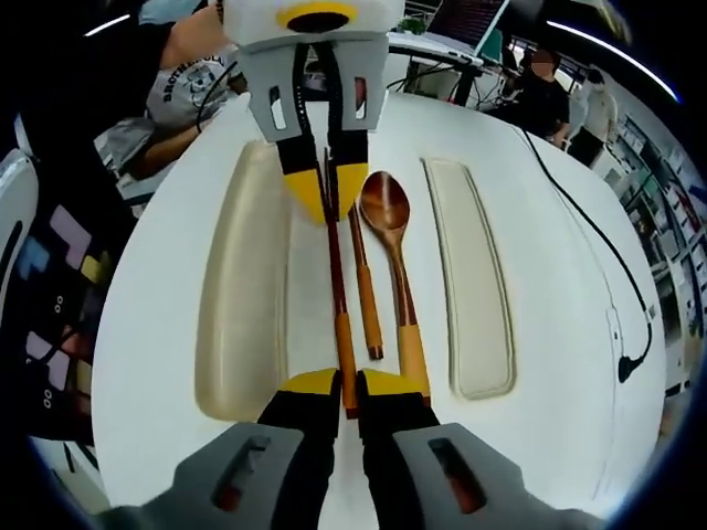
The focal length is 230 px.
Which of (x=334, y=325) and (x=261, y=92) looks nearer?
(x=261, y=92)

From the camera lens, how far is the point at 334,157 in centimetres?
13.1

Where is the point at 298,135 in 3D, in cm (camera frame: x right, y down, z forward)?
(-2.9, -7.4, 11.6)

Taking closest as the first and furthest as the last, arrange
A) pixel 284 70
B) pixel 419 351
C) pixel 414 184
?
pixel 284 70 < pixel 419 351 < pixel 414 184

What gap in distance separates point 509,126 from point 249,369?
607 mm

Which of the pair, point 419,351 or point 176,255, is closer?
point 419,351

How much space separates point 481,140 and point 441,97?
80.38 inches

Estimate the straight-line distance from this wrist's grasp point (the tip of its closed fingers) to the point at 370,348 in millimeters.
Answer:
7

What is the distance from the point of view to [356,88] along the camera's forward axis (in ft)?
0.342

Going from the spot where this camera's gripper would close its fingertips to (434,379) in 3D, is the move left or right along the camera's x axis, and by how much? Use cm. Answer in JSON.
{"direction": "right", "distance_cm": 4.1}

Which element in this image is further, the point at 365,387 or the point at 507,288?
the point at 507,288

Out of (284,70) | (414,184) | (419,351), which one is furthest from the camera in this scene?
(414,184)

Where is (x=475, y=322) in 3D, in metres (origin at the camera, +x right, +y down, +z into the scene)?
(0.089, 0.042, 0.146)

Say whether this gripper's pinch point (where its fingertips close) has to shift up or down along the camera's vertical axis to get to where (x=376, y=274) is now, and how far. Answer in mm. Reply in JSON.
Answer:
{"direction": "up", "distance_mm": 49}

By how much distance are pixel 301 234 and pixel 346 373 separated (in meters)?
0.104

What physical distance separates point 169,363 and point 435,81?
253.4 centimetres

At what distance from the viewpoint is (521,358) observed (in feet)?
0.436

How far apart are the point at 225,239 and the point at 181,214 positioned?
7.0 cm

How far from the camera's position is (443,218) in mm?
191

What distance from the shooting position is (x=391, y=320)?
0.473 feet

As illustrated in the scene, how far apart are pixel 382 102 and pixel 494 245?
15.1 centimetres

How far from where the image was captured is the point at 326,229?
17.6cm

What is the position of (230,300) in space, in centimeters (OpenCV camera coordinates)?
(-8.1, 2.4, 14.2)

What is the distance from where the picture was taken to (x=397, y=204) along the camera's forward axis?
0.576 ft

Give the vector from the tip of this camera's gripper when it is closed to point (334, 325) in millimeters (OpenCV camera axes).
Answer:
(-21, -18, 12)

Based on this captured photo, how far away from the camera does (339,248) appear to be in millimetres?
168

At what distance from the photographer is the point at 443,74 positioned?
4.791 feet
